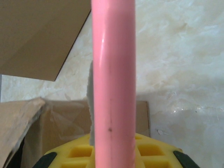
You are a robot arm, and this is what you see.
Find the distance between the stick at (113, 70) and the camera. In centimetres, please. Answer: Depth: 4.6 centimetres.
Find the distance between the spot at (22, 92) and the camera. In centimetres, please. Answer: Depth: 47.1 centimetres.
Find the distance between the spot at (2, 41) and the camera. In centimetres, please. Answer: Depth: 23.6 centimetres.
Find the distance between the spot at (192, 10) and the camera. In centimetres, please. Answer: Depth: 19.0 centimetres.
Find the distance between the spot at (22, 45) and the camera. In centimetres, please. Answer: Depth: 26.0 centimetres.
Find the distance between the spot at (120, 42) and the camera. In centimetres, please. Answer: Depth: 4.5 centimetres.
